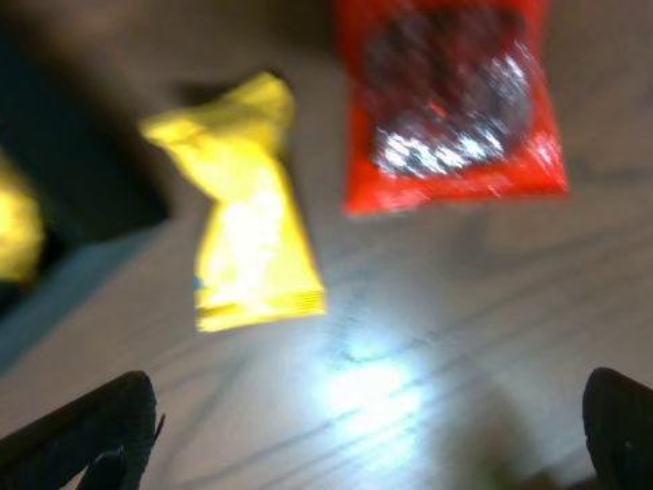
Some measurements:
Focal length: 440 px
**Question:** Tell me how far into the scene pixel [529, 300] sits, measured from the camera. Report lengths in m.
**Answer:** 0.249 meters

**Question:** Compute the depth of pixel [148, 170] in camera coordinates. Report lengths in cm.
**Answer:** 24.7 centimeters

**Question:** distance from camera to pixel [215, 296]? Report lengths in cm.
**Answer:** 23.7 centimeters

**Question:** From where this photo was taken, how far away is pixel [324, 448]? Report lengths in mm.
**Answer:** 275 millimeters

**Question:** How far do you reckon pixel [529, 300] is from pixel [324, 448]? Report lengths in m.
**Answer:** 0.155 meters

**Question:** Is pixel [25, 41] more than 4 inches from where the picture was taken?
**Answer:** yes

